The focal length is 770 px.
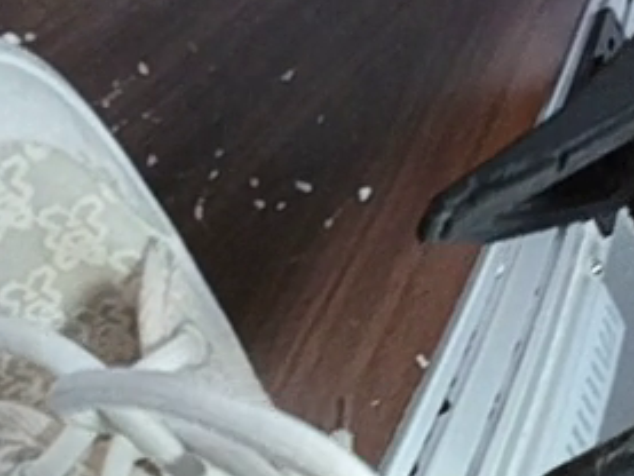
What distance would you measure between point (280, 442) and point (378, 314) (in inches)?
8.01

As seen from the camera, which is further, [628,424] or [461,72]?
[628,424]

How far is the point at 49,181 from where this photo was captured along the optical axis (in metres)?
0.146

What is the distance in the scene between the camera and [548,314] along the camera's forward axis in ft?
1.239

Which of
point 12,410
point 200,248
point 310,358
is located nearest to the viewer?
point 12,410

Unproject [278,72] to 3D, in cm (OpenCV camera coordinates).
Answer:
(-1.4, -5.9, 27.0)

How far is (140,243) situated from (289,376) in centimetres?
10.1

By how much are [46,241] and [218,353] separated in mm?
44

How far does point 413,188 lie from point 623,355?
0.204 metres

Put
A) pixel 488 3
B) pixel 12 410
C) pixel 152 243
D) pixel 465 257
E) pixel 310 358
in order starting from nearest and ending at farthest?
1. pixel 12 410
2. pixel 152 243
3. pixel 310 358
4. pixel 465 257
5. pixel 488 3

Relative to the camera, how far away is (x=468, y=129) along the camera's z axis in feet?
1.170

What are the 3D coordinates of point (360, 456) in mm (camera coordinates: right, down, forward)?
(15, 77, 263)

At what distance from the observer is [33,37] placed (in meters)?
0.200

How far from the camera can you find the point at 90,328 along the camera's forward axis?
16.2 cm

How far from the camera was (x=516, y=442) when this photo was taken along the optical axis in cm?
32.9

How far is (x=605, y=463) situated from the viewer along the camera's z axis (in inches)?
4.63

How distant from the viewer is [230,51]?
0.835 ft

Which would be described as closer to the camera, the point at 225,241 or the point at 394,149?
the point at 225,241

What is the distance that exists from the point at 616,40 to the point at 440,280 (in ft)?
1.016

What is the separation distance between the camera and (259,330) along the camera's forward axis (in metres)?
0.241

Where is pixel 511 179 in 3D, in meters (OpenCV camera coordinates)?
(0.035, -0.010, 0.136)

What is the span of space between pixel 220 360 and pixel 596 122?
0.092 metres

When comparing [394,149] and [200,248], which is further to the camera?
[394,149]
